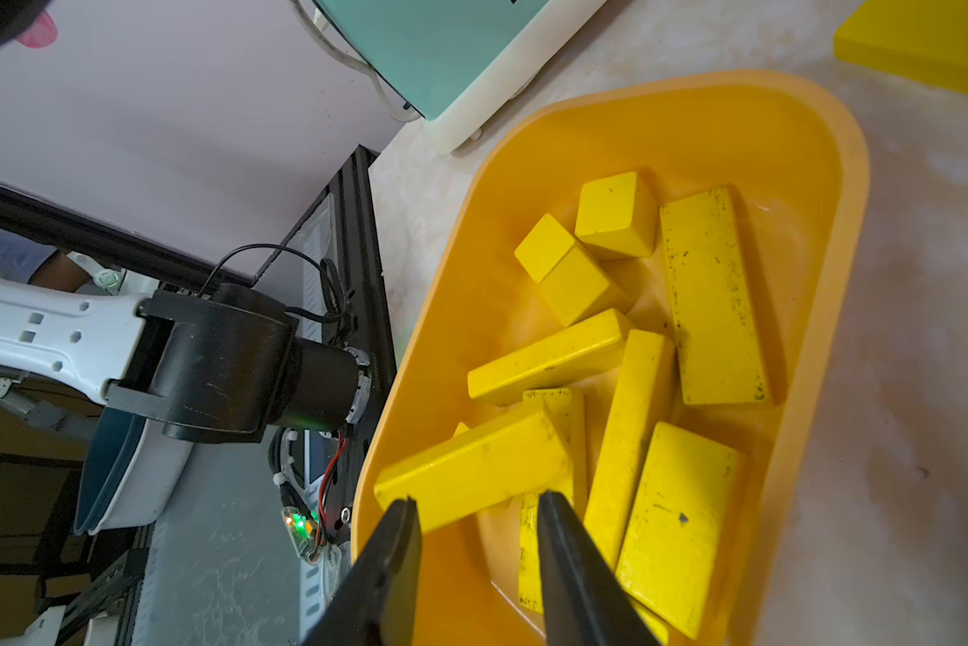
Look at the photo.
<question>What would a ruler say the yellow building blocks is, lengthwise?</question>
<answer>roughly 3.5 in</answer>
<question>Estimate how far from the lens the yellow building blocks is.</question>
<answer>roughly 6.8 in</answer>
